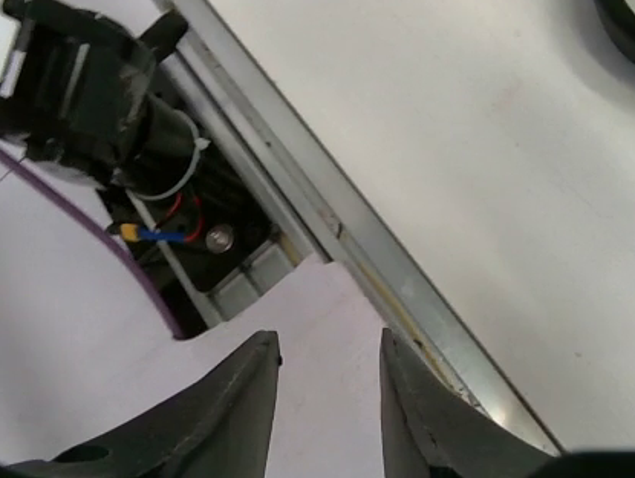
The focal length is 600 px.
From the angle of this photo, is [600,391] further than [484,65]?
No

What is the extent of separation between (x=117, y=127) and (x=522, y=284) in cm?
23.2

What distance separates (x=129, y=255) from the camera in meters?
0.43

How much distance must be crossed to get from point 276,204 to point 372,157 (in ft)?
0.23

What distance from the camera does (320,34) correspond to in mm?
418

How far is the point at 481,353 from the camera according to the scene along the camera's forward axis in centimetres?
32.7

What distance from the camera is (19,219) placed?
0.49 metres

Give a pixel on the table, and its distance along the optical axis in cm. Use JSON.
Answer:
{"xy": [550, 213], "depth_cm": 32.7}

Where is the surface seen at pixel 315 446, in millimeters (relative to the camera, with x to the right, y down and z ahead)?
(-1, 123, 349)

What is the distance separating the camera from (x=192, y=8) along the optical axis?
481 millimetres

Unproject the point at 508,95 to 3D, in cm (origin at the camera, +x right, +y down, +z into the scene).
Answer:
(11.3, -8.4, 35.3)

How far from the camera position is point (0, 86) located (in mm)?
292

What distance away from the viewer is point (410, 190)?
1.195 feet

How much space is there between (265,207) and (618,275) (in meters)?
0.22

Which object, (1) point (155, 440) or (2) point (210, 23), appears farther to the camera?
(2) point (210, 23)

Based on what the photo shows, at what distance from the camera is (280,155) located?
1.378 feet

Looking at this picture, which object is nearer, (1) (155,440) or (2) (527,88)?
(1) (155,440)

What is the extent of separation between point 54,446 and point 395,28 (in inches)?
14.72
